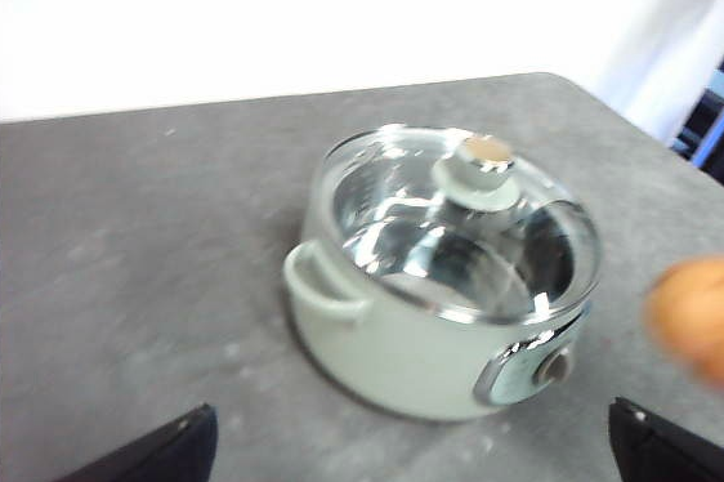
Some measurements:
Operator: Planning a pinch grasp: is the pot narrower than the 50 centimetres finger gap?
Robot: Yes
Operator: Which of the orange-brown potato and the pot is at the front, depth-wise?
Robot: orange-brown potato
